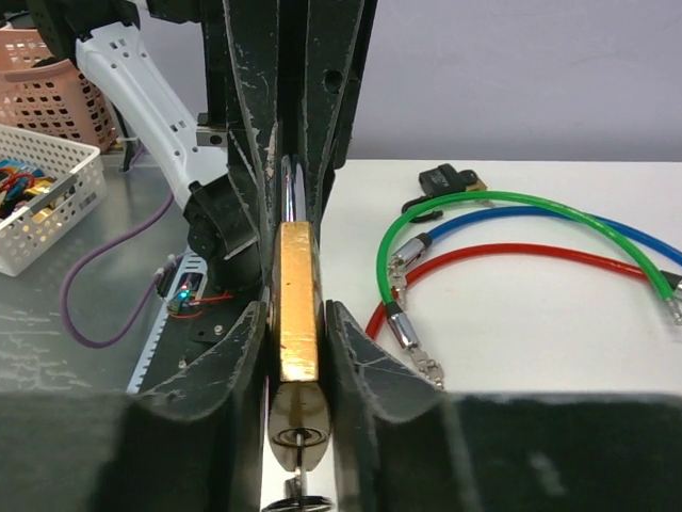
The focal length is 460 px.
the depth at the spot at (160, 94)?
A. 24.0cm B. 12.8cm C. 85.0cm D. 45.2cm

D. 45.2cm

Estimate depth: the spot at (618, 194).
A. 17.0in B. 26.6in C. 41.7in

B. 26.6in

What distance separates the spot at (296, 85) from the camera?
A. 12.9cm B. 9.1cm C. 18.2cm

C. 18.2cm

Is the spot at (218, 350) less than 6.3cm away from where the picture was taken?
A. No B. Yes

A. No

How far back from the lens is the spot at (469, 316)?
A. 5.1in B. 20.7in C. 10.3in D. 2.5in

B. 20.7in

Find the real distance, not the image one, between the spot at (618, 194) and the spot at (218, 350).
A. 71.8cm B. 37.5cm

A. 71.8cm

